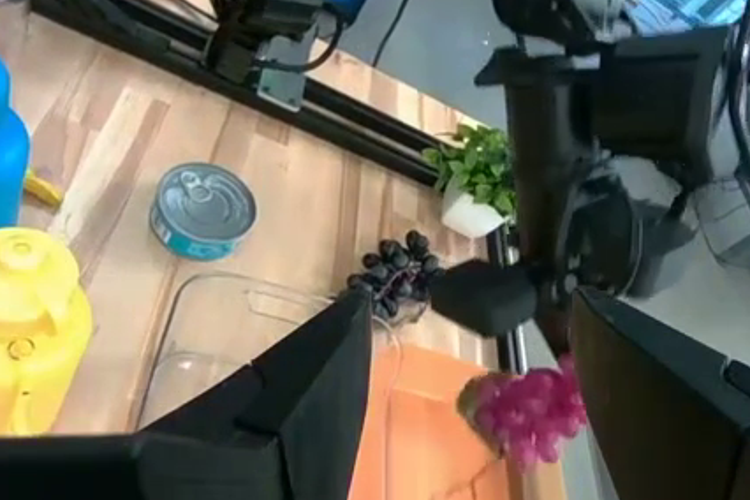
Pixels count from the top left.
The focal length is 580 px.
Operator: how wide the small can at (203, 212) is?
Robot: ~8.1 centimeters
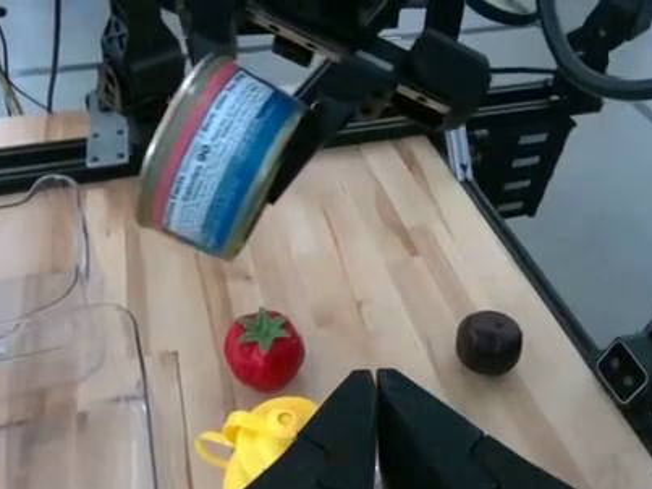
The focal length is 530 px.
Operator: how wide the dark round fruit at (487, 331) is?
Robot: ~5.3 centimeters
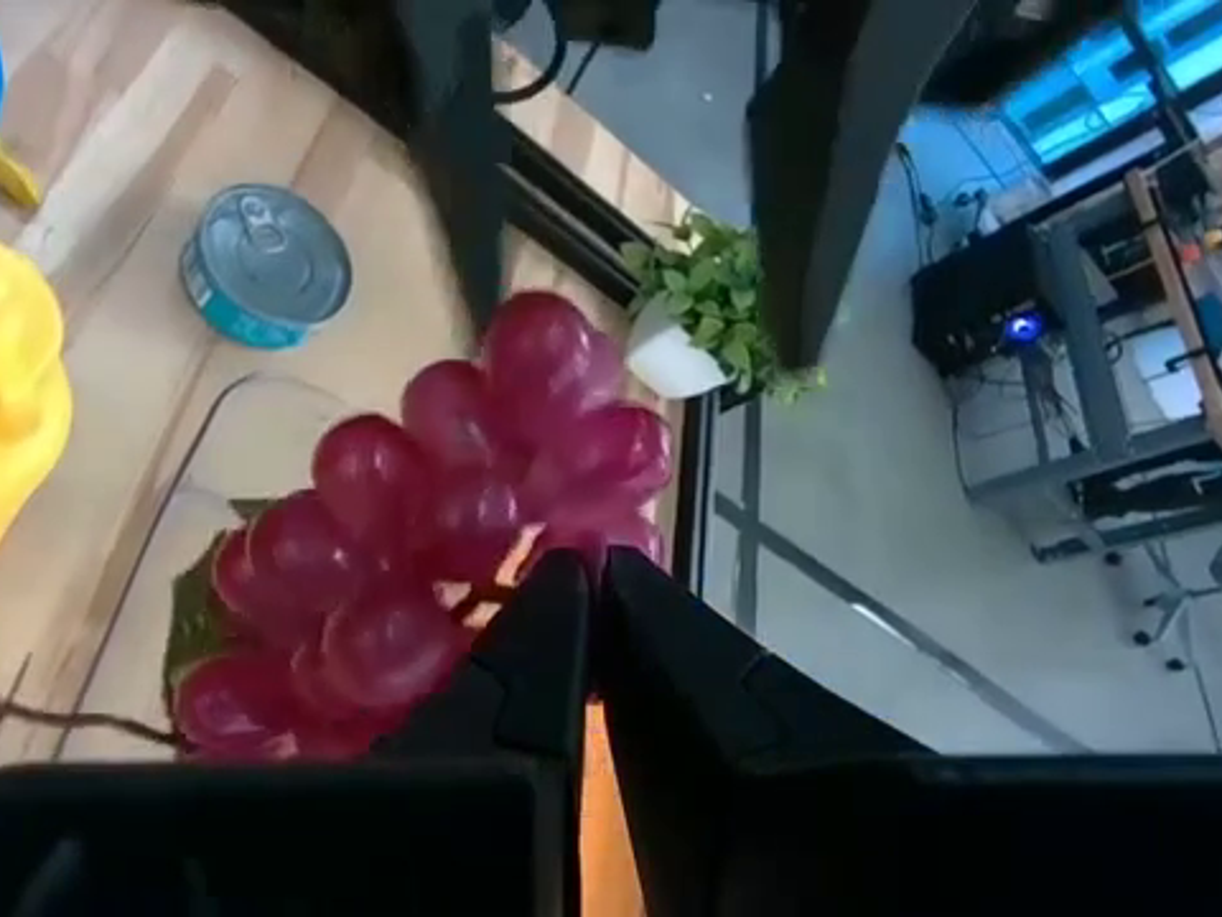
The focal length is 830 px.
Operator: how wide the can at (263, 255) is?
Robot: ~7.8 centimeters
